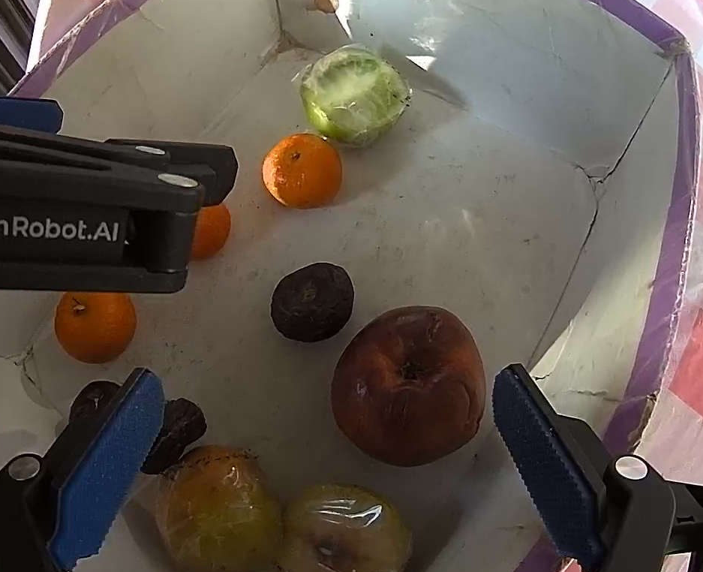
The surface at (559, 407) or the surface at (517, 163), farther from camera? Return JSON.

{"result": "surface at (517, 163)"}

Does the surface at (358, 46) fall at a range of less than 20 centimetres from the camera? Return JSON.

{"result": false}

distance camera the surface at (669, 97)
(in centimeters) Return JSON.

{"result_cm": 15.0}

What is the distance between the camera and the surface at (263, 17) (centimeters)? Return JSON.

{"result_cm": 26.2}

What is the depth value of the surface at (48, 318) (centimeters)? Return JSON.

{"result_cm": 23.8}

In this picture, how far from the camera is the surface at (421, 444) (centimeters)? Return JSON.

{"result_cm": 16.3}

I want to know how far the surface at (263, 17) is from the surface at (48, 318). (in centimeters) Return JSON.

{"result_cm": 23.6}

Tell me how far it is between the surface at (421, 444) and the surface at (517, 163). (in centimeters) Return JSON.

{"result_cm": 17.3}

